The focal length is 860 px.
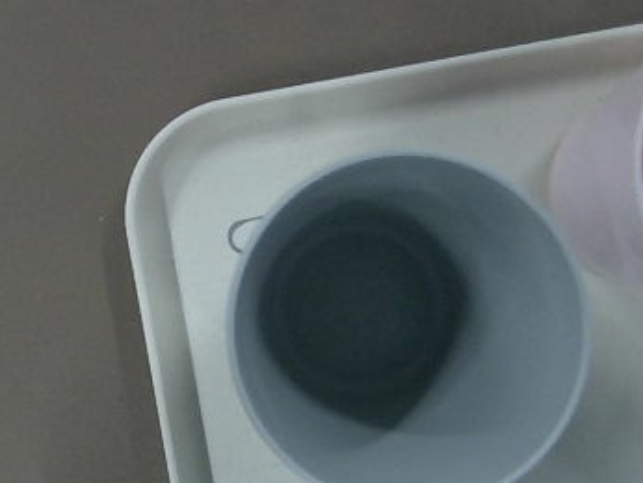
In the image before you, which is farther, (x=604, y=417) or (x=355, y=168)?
(x=604, y=417)

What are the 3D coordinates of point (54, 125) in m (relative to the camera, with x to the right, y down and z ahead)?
(-0.083, -0.036, 0.263)

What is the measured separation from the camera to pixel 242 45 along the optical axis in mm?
269

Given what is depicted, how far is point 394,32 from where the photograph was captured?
27.3 cm

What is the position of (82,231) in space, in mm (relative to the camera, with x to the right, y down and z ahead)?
(-74, -3, 263)

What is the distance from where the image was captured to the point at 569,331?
19.4 centimetres

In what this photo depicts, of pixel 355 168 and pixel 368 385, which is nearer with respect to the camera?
pixel 355 168

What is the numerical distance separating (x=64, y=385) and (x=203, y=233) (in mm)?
65

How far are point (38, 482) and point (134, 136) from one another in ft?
0.37

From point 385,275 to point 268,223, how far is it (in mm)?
88

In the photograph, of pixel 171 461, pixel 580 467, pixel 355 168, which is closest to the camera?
pixel 355 168

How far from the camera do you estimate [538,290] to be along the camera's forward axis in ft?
0.68

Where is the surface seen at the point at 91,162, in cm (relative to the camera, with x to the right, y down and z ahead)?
(-7.1, -2.5, 26.4)

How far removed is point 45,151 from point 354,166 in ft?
0.38

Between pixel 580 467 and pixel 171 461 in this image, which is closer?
pixel 171 461

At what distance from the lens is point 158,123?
0.874 feet

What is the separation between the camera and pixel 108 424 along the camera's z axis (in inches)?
10.33

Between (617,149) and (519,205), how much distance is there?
29 mm

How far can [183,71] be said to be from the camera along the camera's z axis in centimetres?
26.7

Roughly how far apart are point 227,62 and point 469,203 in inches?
3.80

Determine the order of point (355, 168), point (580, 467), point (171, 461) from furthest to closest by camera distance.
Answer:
point (580, 467) → point (171, 461) → point (355, 168)

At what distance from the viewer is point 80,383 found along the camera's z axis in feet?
0.86

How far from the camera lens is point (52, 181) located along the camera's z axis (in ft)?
0.86
